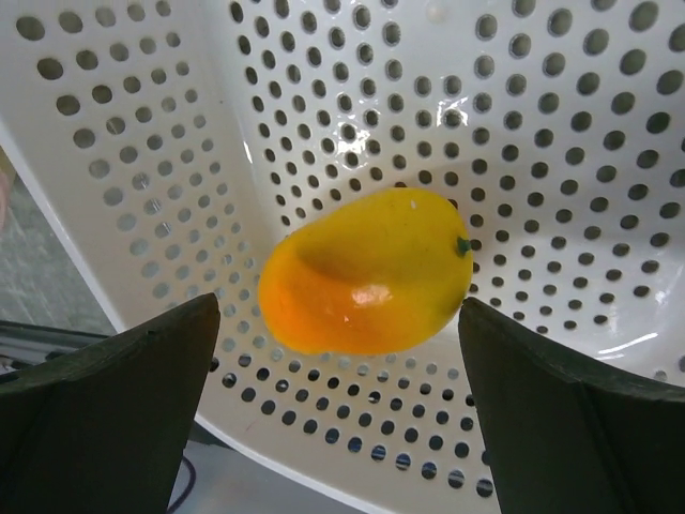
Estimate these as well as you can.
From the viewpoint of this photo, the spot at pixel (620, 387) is 7 cm away.
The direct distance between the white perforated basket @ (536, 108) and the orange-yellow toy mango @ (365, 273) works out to 8 cm.
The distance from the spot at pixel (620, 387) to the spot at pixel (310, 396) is 16 cm.
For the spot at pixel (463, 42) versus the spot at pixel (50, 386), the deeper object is the spot at pixel (463, 42).
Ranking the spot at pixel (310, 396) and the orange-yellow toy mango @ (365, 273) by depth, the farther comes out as the spot at pixel (310, 396).
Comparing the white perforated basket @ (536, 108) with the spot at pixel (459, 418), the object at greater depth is the spot at pixel (459, 418).
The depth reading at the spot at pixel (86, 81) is 14 cm.
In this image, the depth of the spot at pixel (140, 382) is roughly 10 cm.
